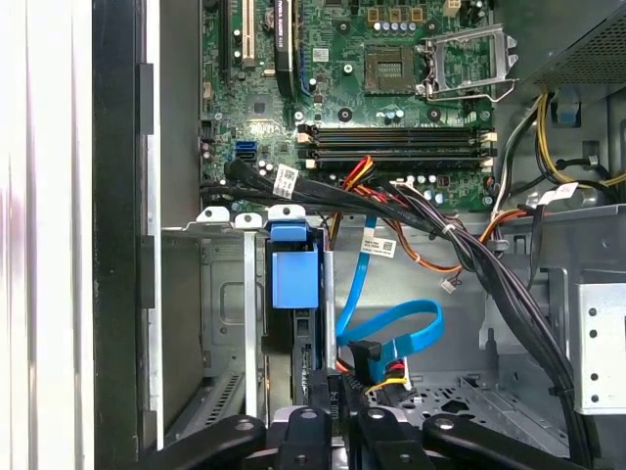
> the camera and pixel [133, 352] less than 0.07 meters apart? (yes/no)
no
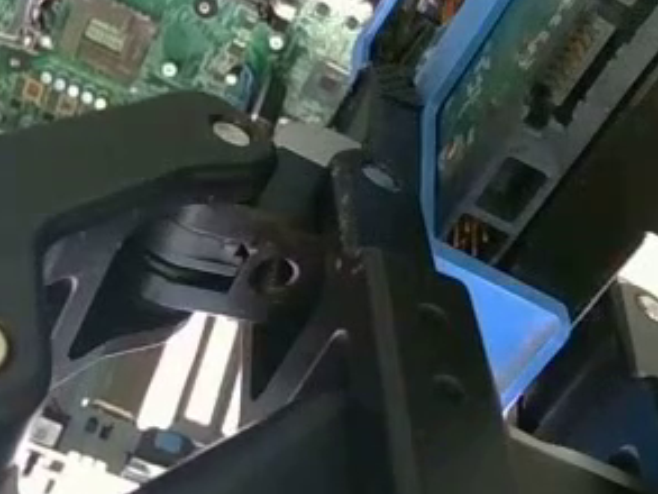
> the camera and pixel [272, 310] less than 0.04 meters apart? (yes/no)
no
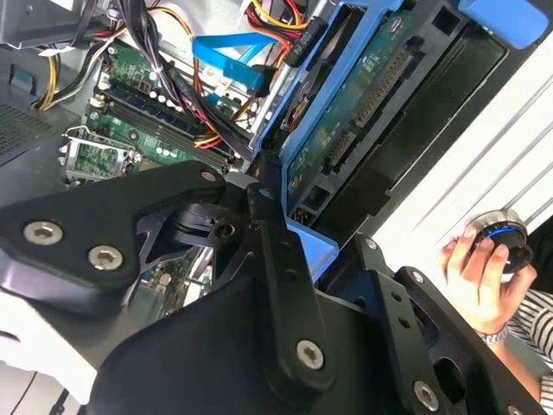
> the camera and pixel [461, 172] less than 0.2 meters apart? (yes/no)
no
